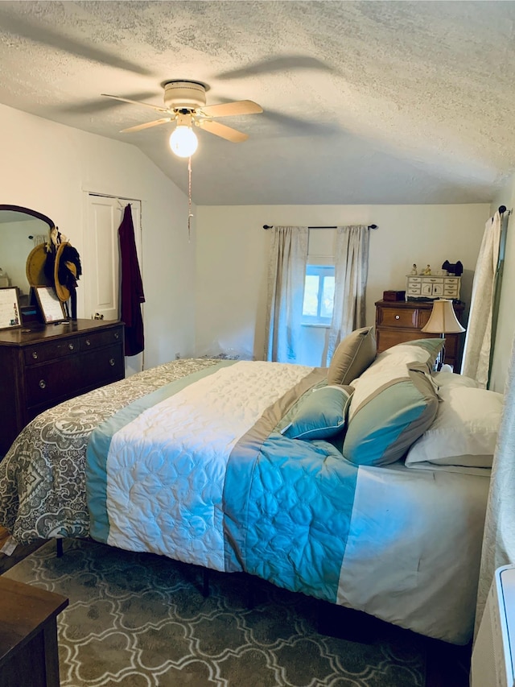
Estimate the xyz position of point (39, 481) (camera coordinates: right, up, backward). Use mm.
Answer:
(-960, -607, -2084)

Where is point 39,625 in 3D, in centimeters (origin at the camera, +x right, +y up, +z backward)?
(-50, -64, -108)

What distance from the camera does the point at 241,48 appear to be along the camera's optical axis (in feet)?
7.31

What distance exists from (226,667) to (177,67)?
2808mm

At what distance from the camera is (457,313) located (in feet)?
14.9

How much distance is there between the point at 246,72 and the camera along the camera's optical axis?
8.50 ft

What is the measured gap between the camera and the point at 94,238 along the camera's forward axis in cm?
426

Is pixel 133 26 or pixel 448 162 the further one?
pixel 448 162

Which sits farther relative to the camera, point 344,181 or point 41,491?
point 344,181

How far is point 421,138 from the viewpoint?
321 centimetres

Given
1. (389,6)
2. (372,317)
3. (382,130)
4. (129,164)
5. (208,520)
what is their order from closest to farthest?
(389,6), (208,520), (382,130), (129,164), (372,317)

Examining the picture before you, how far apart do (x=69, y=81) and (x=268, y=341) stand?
350 centimetres

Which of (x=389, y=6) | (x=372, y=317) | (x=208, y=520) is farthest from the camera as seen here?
(x=372, y=317)

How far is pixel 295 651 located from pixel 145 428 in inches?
41.9

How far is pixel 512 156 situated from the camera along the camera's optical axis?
9.34 feet

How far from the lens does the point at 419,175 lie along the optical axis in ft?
14.5

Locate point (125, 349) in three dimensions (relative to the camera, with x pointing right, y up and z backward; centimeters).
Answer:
(-131, -6, -471)

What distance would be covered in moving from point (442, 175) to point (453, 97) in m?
2.23

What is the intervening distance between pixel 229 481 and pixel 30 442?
95cm

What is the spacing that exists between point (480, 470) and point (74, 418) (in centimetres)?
174

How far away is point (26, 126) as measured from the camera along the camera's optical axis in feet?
11.4

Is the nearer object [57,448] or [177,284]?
[57,448]

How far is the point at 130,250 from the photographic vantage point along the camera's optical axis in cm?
461
